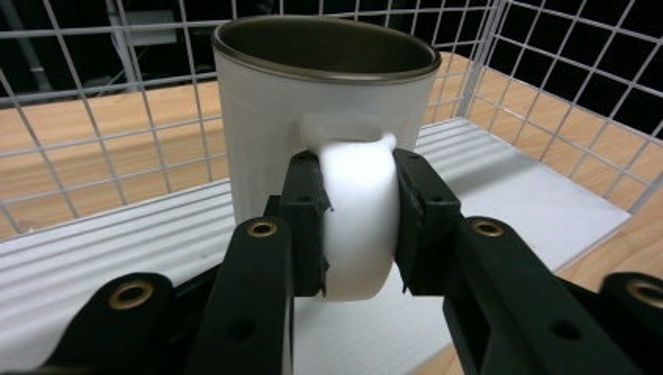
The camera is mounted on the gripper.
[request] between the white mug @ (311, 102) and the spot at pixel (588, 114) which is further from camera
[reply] The spot at pixel (588, 114), by depth.
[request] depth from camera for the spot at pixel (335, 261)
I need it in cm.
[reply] Roughly 9.0 cm from the viewpoint.
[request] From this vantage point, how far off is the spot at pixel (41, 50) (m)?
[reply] 1.423 m from the camera.
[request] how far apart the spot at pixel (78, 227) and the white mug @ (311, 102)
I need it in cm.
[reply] Around 15.9 cm.
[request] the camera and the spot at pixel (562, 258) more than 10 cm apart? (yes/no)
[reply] Yes
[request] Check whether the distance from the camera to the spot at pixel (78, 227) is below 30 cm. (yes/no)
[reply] Yes
